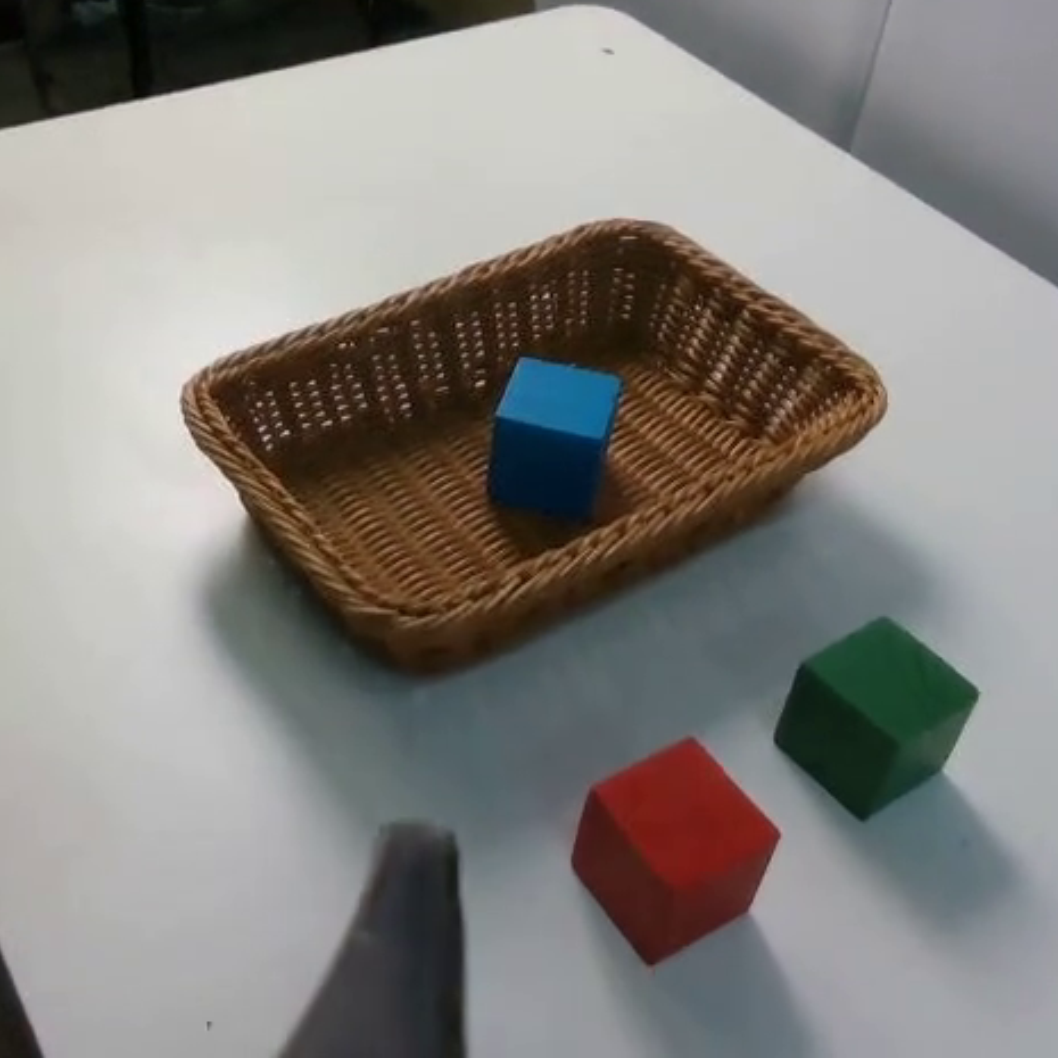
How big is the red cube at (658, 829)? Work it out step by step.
True size ≈ 6.7 cm
Opposite edges: (617, 776), (730, 920)
Size in pixels = √((730 − 617)² + (920 − 776)²) = 183 px
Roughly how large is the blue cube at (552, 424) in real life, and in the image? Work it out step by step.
True size ≈ 6.9 cm
Opposite edges: (535, 510), (565, 365)
Size in pixels = √((565 − 535)² + (510 − 365)²) = 148 px
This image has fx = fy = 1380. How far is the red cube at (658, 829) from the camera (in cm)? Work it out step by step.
Distance from the camera = focal length × true size ÷ size in pixels = 1380 × 6.7 ÷ 183 = 50.5 cm
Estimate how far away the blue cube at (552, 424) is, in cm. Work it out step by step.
Distance from the camera = focal length × true size ÷ size in pixels = 1380 × 6.9 ÷ 148 = 64.3 cm
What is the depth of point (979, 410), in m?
0.748
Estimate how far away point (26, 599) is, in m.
0.620
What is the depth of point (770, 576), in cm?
65.0
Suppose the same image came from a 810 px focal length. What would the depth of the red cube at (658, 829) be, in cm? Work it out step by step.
Distance from the camera = focal length × true size ÷ size in pixels = 810 × 6.7 ÷ 183 = 29.7 cm
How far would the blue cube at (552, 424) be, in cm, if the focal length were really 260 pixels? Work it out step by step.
Distance from the camera = focal length × true size ÷ size in pixels = 260 × 6.9 ÷ 148 = 12.1 cm
